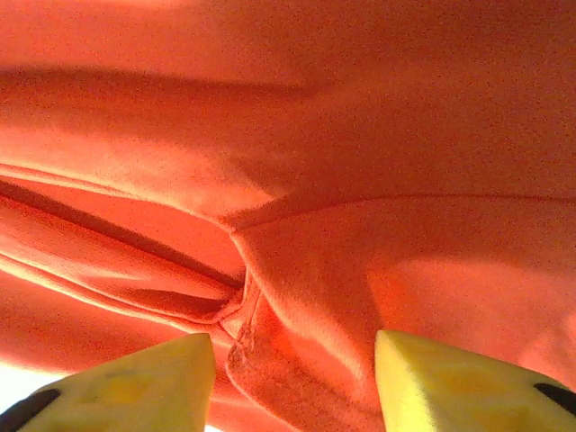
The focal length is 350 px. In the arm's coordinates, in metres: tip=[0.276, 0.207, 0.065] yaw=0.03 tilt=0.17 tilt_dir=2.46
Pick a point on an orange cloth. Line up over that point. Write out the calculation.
Orange cloth: pixel (289, 179)
Going straight down, the gripper lands at: (302, 306)
Offset right in the image ≈ -0.006 m
Offset up in the image ≈ 0.039 m
Image right, in the arm's axes = (cos(yaw), sin(yaw)) = (cos(0.03), sin(0.03)) = (1.000, 0.030)
Image up, in the arm's axes = (-sin(yaw), cos(yaw)) = (-0.030, 1.000)
Move = offset right × image right + offset up × image up = -0.006 × (1.000, 0.030) + 0.039 × (-0.030, 1.000) = (-0.007, 0.039) m
Target = tip + move = (0.276, 0.207) + (-0.007, 0.039) = (0.269, 0.246) m
Length of the move = √((-0.007)² + 0.039²) = 0.040 m
Lined up before the move (within 0.02 m)? 0.040 ≥ 0.02, so no
